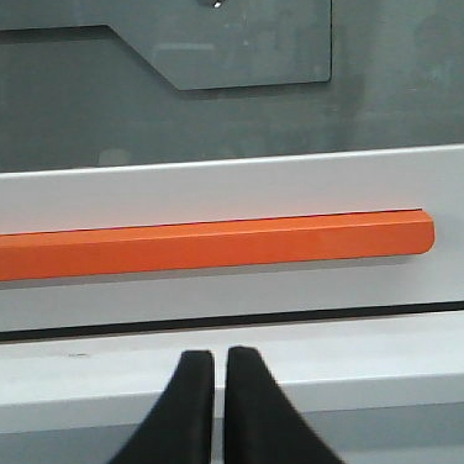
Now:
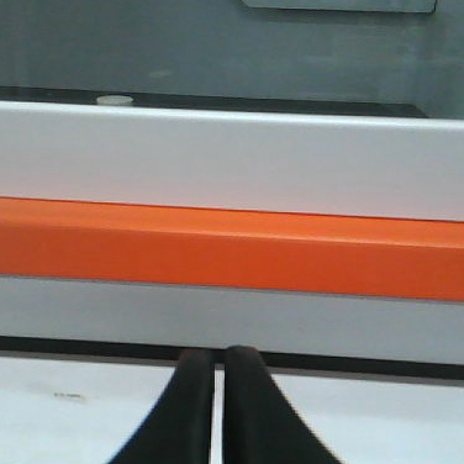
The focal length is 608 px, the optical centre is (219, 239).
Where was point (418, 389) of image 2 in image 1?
[284, 329]
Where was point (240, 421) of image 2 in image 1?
on the gripper
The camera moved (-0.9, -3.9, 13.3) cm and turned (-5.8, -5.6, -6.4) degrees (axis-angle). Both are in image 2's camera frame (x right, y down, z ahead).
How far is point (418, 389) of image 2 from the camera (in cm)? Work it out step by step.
In image 1: (284, 329)
Lens distortion: small
Corrected for the turn = (284, 329) rotated by (5.8, 5.6, 6.4) degrees = (337, 278)
Shift in y = 278 - 389 = -111 px
Pixels from centre = 278 - 239 = 39 px
Depth = (focal length * move down - pixels from centre * move ahead) / shift = (608 * (-3.9) - 39 * 13.3) / (-111) = (-2371.2 - 518.7) / (-111) = -2889.9 / (-111) = 26.0 cm
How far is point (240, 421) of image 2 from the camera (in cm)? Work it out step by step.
In image 1: it moves with the camera, so can't triangulate
Depth ≈ 9.1 cm
